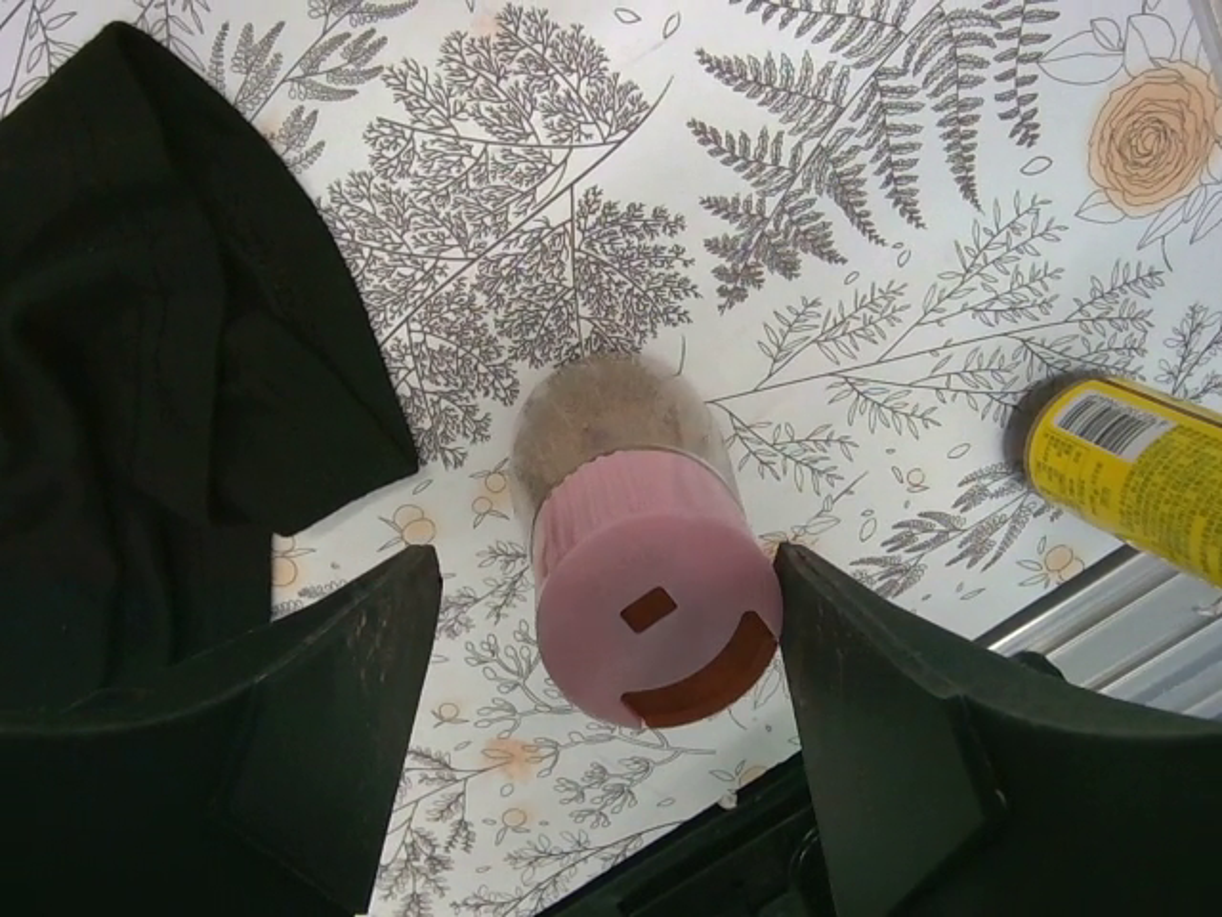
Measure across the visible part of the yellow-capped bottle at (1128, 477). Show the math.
True size: about 4.0 cm
Edges: (1105, 528), (1166, 396)
Size in the image = sqrt((1166 - 1105)^2 + (528 - 396)^2) = 145 px
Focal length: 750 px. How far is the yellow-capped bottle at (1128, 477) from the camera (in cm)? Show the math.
Distance from the camera = focal length * true size / size in the image = 750 * 4.0 / 145 = 20.7 cm
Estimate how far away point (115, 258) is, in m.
0.188
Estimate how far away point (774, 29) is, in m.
0.204
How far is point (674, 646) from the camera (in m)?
0.140
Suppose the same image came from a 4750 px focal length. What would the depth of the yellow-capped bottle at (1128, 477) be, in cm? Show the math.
Distance from the camera = focal length * true size / size in the image = 4750 * 4.0 / 145 = 131.0 cm
